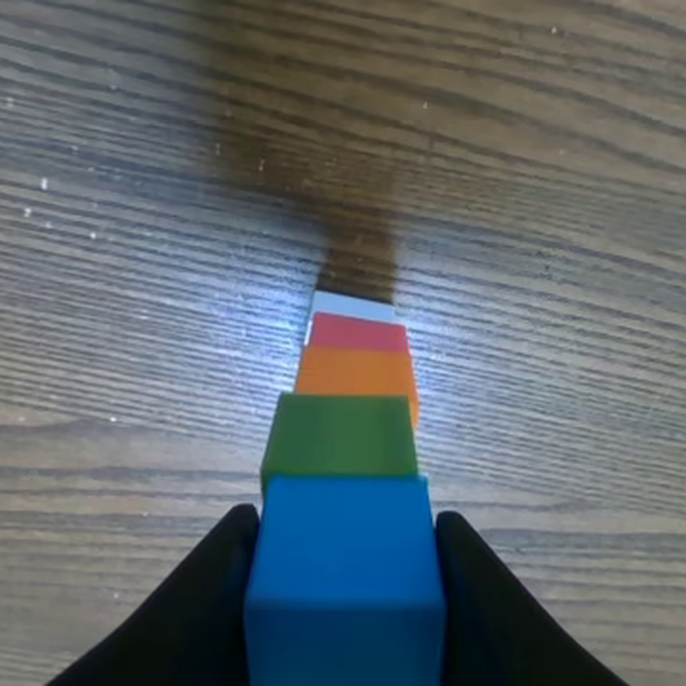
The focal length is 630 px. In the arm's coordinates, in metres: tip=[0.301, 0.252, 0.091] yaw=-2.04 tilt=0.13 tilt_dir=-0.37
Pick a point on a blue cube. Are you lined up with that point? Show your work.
Blue cube: pixel (342, 591)
Spot straight below the gripper: (343, 541)
Error right in the picture ≈ 0.000 m
Error up in the picture ≈ 0.006 m, ignoring height (the point only appears below the landing spot because of the viewpoint)
Picture right, in the arm's axes = (cos(yaw), sin(yaw)) = (cos(-2.04), sin(-2.04)) = (-0.452, -0.892)
Picture up, in the arm's axes = (-sin(yaw), cos(yaw)) = (0.892, -0.452)
Move = error right × picture right + error up × picture up = 0.000 × (-0.452, -0.892) + 0.006 × (0.892, -0.452) = (0.005, -0.003) m
Target = tip + move = (0.301, 0.252) + (0.005, -0.003) = (0.306, 0.249) m
Length of the move = √(0.005² + (-0.003)²) = 0.006 m
Lined up (within 0.02 m)? 0.006 < 0.02, so yes
